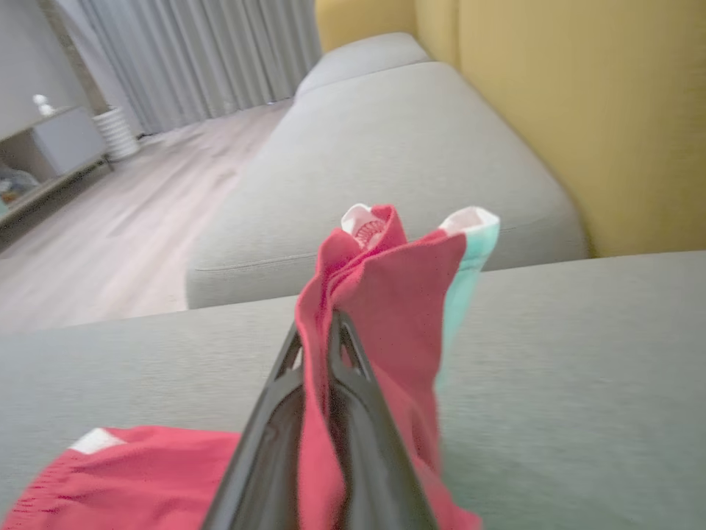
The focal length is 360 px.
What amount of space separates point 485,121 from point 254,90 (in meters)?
3.084

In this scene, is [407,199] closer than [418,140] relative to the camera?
Yes

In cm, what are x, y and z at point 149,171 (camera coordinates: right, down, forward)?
(-135.2, -62.2, 234.2)

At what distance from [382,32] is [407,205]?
7.309 feet

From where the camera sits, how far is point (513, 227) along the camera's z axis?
0.453 metres

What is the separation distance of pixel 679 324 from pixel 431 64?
1.168 meters

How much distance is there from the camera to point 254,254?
499 mm

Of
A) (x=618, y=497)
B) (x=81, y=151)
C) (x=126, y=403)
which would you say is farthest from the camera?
(x=81, y=151)

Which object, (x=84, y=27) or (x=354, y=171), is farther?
(x=84, y=27)

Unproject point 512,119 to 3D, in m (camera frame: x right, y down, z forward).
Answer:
(0.308, -0.281, 0.755)

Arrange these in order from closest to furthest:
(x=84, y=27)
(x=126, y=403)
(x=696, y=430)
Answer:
(x=696, y=430)
(x=126, y=403)
(x=84, y=27)

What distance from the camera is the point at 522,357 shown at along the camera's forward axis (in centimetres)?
24.0

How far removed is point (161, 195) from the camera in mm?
1898

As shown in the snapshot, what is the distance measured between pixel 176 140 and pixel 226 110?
617mm

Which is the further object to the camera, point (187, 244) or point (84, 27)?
point (84, 27)

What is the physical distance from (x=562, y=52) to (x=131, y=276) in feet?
4.361

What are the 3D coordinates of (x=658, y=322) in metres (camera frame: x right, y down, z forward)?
(0.201, 0.038, 0.250)

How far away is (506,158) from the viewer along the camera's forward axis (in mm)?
556

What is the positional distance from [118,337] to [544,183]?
537 millimetres

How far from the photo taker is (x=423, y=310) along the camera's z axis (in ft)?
0.415

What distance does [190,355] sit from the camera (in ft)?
0.964

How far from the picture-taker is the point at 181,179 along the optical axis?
6.689ft

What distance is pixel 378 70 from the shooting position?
1.373 m
